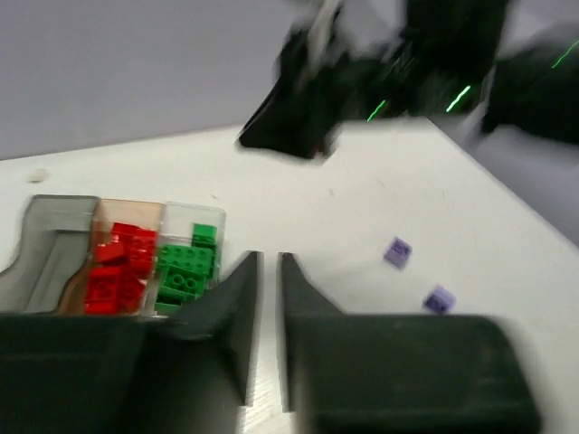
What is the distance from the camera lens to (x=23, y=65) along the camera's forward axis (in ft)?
1.529

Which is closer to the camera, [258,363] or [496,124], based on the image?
[496,124]

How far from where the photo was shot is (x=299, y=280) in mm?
108

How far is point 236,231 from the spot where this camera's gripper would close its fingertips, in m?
0.394

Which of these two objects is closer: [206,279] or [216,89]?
[206,279]

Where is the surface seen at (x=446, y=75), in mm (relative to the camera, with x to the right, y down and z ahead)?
(117, -103, 251)

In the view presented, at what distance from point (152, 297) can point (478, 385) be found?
1.404ft

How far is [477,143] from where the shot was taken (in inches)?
32.98

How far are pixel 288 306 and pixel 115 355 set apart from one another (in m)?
0.059

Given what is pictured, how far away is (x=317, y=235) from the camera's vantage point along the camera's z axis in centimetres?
56.1

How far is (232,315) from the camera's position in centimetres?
8.2

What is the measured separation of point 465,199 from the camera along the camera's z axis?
693 millimetres

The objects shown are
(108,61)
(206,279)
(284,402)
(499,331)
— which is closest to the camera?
(499,331)

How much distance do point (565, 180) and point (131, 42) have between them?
2.691 ft

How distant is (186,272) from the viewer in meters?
0.426

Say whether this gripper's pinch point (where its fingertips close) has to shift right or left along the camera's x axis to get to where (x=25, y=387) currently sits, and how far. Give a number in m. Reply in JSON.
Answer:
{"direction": "left", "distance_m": 0.017}

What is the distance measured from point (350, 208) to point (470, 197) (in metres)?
0.271

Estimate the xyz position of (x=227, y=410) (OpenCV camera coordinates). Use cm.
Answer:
(-1.1, 3.9, 7.3)

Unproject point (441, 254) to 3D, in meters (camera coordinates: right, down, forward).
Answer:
(0.263, 0.056, 0.584)

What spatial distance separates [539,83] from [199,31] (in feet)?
1.551

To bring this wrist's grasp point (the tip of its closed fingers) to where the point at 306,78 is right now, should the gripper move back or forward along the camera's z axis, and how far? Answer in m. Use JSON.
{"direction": "forward", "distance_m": 0.105}

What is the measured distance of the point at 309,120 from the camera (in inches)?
11.13

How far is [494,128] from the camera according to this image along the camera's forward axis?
0.811 ft

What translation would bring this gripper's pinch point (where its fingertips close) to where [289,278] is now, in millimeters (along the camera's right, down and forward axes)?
(7, 1, -40)

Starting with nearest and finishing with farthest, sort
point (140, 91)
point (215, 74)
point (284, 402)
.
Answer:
point (284, 402), point (140, 91), point (215, 74)

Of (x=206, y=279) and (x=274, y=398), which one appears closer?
(x=274, y=398)

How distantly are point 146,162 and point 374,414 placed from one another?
625 mm
